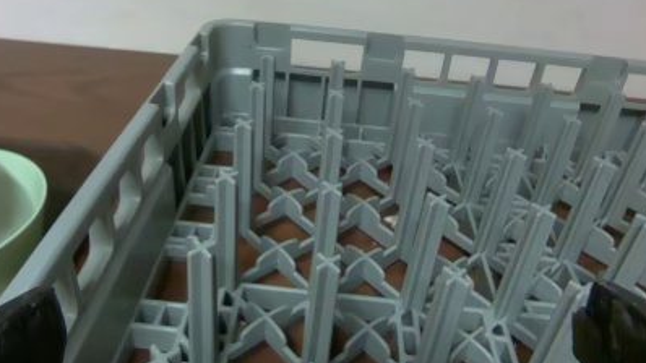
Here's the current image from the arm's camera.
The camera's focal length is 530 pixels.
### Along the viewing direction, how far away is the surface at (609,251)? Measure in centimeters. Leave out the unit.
35.9

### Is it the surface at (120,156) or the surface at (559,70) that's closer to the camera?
surface at (120,156)

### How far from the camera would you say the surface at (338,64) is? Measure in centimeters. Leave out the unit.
42.0

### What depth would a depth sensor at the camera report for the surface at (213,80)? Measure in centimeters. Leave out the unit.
43.0

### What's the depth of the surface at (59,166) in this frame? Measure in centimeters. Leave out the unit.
40.9

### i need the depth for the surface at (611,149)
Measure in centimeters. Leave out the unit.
47.4

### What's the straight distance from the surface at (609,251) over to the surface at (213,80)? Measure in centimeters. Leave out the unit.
31.9

